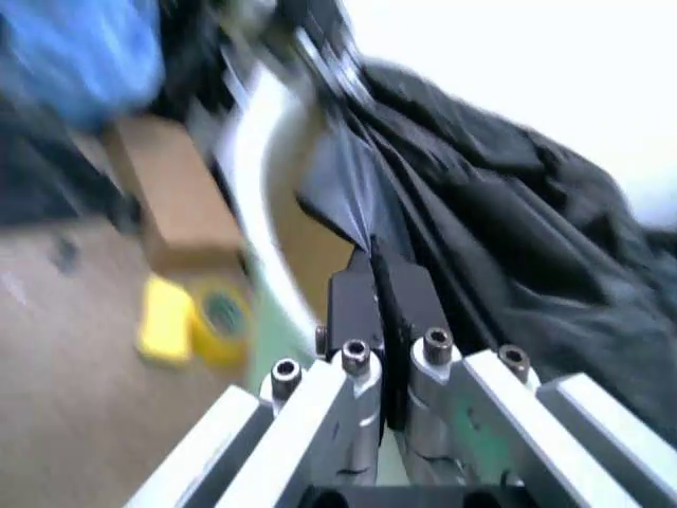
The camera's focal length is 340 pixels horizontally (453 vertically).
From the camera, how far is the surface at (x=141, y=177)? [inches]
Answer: Measured from the camera, the surface at (x=141, y=177) is 25.4 inches away.
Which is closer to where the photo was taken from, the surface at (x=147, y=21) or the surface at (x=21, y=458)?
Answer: Comparing the surface at (x=147, y=21) and the surface at (x=21, y=458), the smaller distance from the camera belongs to the surface at (x=21, y=458).
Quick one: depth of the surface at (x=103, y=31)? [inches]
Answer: Seen from the camera, the surface at (x=103, y=31) lies at a depth of 23.0 inches.
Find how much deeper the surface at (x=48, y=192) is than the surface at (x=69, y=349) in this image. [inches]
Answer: The camera's distance to the surface at (x=48, y=192) is greater than its distance to the surface at (x=69, y=349) by 3.5 inches.
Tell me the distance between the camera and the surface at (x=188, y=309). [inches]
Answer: The camera is separated from the surface at (x=188, y=309) by 23.3 inches.
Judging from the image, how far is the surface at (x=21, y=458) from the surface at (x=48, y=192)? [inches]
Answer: The vector from the surface at (x=21, y=458) to the surface at (x=48, y=192) has a length of 12.7 inches.
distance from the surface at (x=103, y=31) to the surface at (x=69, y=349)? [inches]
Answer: The surface at (x=103, y=31) and the surface at (x=69, y=349) are 16.0 inches apart.
